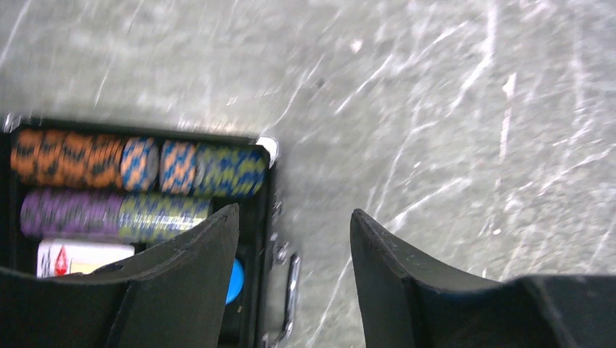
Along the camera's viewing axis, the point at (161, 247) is 9.4 centimeters out.
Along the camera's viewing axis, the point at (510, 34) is 33.3 centimeters out.
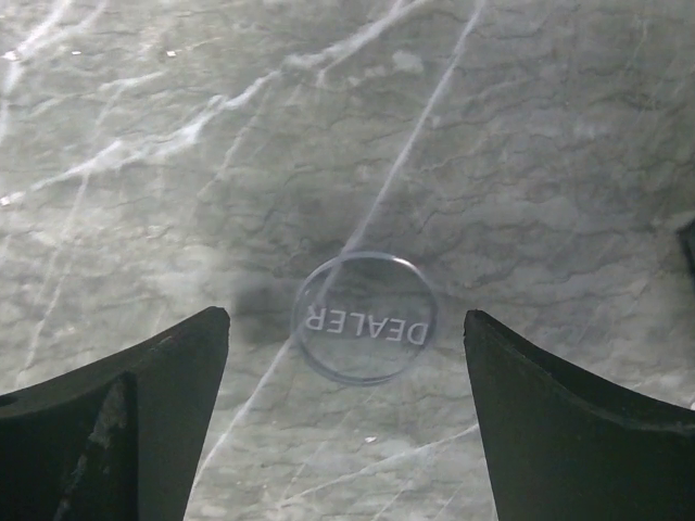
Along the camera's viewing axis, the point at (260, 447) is 18.4 centimeters out.
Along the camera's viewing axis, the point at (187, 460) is 11.8 centimeters out.
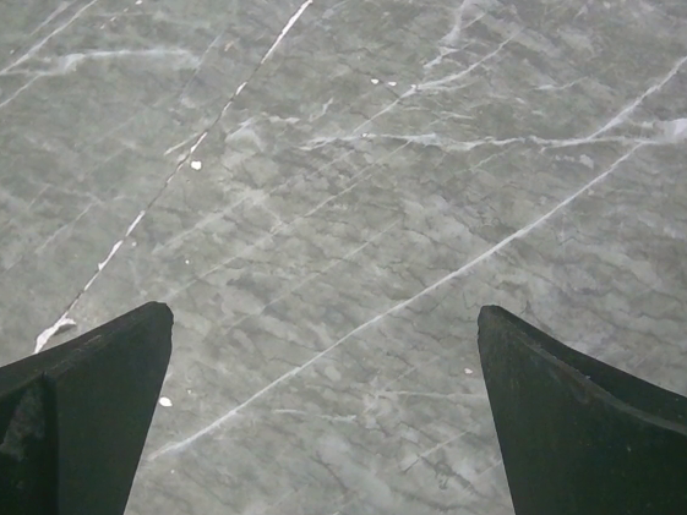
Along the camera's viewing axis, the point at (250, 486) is 29.2 centimeters out.
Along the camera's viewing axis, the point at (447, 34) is 32.4 centimeters out.
